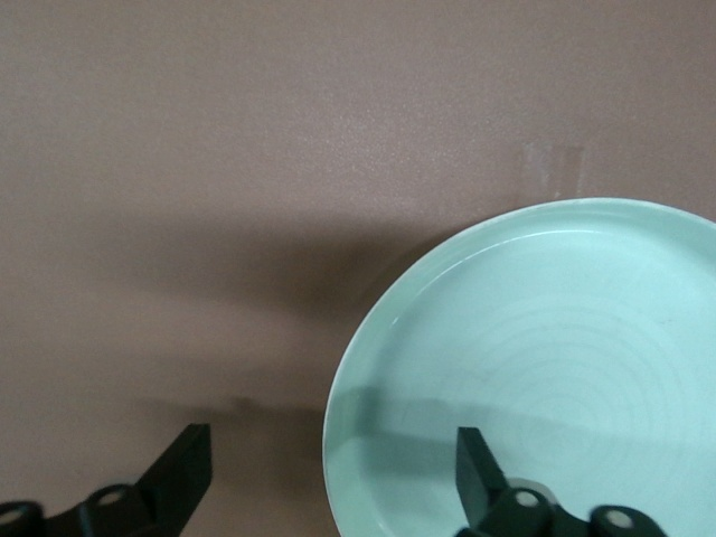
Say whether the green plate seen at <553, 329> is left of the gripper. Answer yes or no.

No

